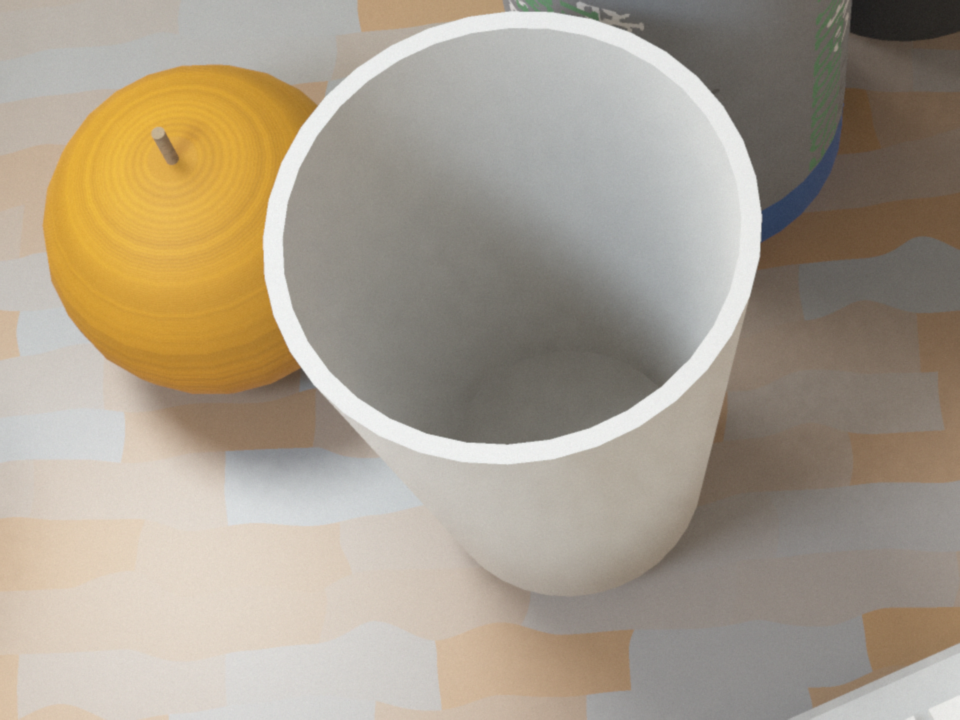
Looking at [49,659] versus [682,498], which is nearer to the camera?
[682,498]

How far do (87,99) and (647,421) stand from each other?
0.683 feet

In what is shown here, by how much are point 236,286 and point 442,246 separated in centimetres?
4.0

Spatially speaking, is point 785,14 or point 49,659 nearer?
point 785,14

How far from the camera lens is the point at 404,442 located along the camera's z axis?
1.011ft

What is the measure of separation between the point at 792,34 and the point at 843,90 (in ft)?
0.184

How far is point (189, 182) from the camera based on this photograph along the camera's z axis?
387 millimetres

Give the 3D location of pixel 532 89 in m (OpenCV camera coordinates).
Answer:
(0.009, -0.045, 0.347)

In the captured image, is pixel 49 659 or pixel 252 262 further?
pixel 49 659

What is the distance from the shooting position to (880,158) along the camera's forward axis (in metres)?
0.438

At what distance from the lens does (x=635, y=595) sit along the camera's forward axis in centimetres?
40.9

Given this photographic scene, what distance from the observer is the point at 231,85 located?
40.0cm

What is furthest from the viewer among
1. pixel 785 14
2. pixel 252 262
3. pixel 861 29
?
pixel 861 29

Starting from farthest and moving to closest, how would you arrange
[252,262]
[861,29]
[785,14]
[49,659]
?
[861,29] > [49,659] > [252,262] > [785,14]

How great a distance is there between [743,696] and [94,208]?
0.153 metres

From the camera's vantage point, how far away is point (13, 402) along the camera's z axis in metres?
0.442

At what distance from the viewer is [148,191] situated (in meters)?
0.388

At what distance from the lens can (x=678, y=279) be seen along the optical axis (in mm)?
375

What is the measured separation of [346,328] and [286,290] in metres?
0.035

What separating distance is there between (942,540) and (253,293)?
0.141 meters

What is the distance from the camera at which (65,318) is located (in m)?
0.448

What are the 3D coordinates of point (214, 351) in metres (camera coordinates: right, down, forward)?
(-0.050, -0.002, 0.396)

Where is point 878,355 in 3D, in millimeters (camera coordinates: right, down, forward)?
(80, -1, 422)
